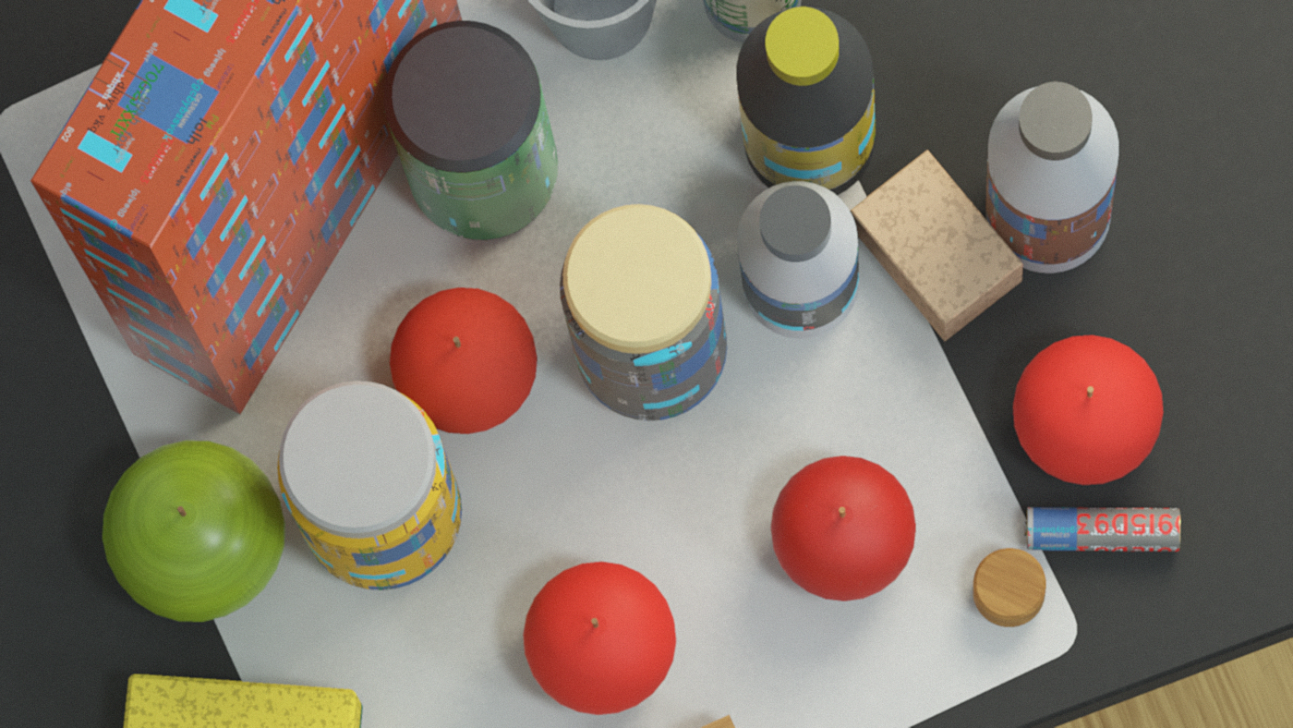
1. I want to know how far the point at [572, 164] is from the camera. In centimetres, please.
Around 250 cm.
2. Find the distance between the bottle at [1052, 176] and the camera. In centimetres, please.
Around 236 cm.
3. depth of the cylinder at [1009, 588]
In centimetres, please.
Around 243 cm.
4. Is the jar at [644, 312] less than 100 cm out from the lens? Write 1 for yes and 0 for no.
0
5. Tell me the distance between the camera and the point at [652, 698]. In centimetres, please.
Around 244 cm.
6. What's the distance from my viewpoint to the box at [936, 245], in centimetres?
Around 245 cm.
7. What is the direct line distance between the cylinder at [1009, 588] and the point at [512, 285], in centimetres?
Around 26 cm.
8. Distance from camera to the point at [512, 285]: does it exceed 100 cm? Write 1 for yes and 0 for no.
1
